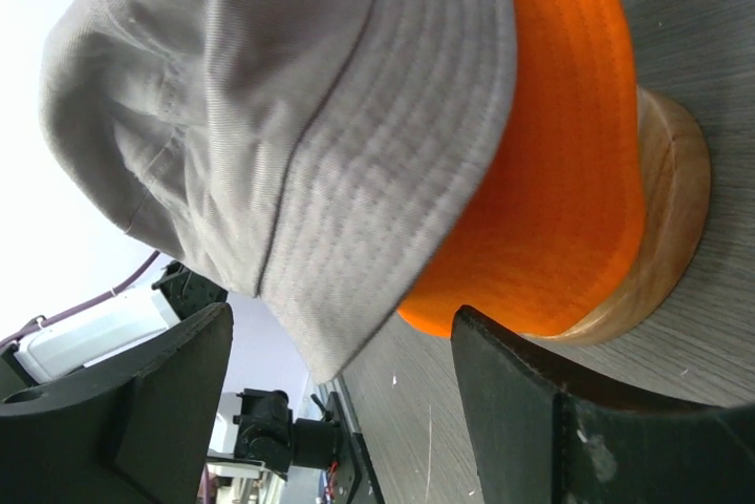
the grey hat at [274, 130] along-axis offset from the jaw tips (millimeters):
39
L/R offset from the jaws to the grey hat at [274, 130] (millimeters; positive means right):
-20
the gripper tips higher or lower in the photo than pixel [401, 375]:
higher
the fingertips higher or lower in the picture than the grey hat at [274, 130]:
lower
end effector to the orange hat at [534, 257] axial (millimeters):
26
